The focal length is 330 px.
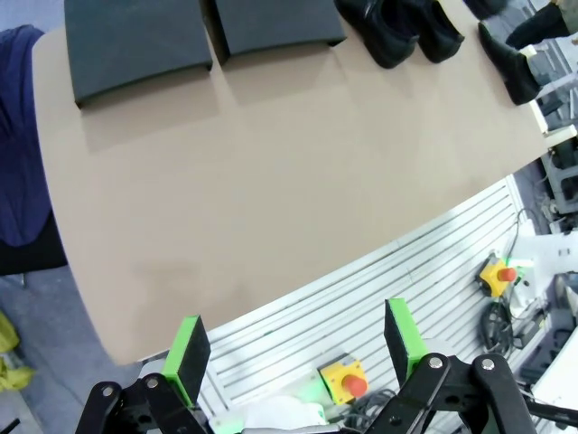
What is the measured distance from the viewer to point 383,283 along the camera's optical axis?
2.278ft

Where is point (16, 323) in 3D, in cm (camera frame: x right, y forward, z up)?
(-120.6, 103.6, -44.5)

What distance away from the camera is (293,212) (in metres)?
0.508

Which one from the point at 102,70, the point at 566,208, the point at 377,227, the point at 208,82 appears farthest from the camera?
the point at 566,208

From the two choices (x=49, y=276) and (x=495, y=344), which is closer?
(x=495, y=344)

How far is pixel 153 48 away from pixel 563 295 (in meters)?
3.020

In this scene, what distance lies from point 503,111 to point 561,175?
2.124 m

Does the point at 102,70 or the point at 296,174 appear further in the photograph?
the point at 296,174

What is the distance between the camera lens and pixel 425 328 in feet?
2.340

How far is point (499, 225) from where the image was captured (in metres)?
0.828

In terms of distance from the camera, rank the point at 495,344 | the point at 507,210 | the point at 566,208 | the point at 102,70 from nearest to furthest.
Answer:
the point at 102,70 < the point at 495,344 < the point at 507,210 < the point at 566,208

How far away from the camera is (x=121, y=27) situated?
378 mm

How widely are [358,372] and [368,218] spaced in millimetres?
304

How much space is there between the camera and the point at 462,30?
716mm

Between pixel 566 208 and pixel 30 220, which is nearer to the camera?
pixel 30 220

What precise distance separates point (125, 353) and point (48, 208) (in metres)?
0.670

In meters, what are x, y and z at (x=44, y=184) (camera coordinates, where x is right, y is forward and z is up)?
(-0.744, 0.797, 0.114)

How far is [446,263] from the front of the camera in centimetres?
75.1

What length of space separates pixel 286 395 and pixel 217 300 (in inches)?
11.46

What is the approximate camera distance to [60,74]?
1.371 ft

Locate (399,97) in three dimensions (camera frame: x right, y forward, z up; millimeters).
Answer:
(221, 602, 251)

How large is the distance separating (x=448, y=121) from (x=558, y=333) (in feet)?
8.047

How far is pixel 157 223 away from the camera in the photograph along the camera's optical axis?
1.469 ft
